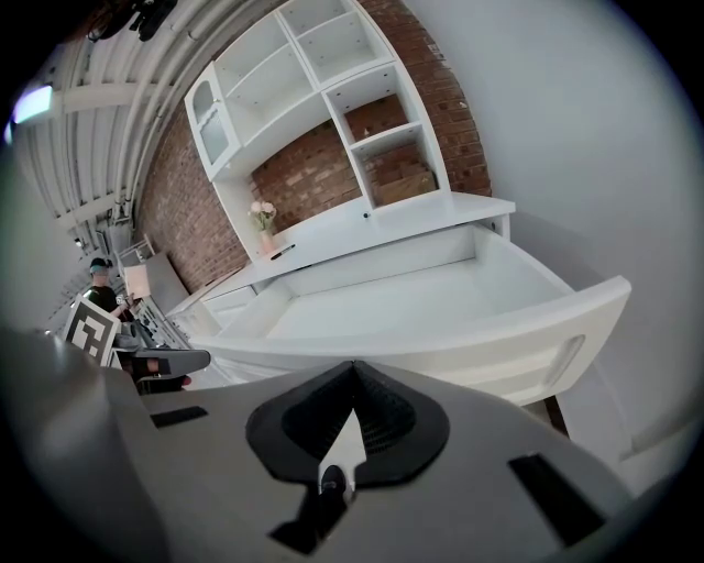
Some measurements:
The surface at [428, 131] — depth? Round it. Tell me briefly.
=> It's about 40 centimeters away.
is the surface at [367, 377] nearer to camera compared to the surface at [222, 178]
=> Yes
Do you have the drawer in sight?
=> Yes
